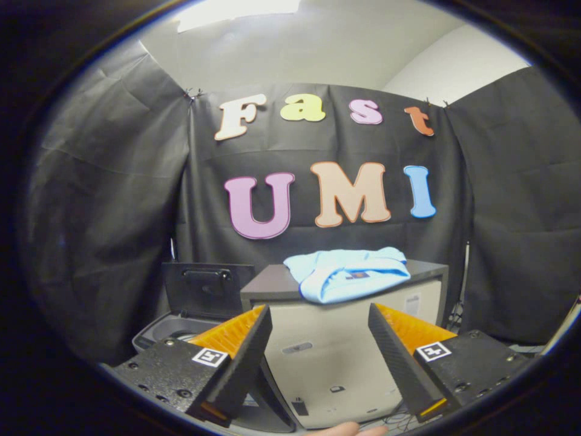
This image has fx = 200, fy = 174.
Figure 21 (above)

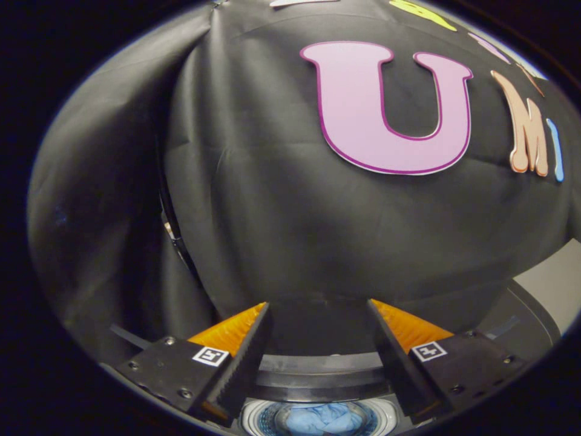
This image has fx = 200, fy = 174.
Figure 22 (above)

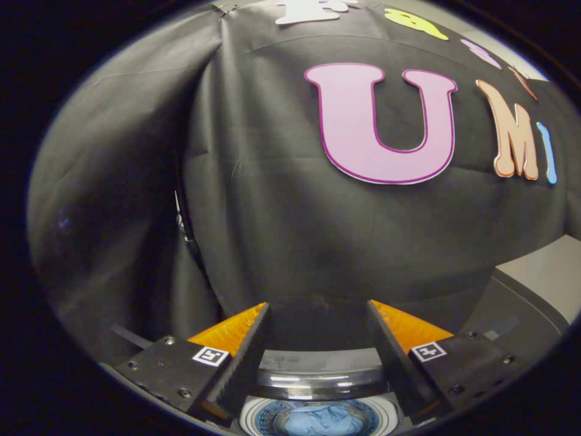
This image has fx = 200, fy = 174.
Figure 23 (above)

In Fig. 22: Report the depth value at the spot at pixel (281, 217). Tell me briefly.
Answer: 30.5 centimetres or so.
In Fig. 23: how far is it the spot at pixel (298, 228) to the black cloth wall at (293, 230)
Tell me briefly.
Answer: 0.8 centimetres
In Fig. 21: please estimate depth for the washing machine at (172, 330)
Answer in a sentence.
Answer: Its depth is about 46.7 centimetres.
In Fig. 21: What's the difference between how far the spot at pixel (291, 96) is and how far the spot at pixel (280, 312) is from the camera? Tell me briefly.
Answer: Around 61.2 centimetres, I think.
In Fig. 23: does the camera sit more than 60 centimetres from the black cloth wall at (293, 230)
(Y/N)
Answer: N
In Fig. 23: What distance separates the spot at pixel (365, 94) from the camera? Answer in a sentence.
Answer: I'd estimate 22.1 centimetres.
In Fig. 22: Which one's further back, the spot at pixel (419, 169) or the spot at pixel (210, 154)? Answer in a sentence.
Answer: The spot at pixel (210, 154) sits farther back.
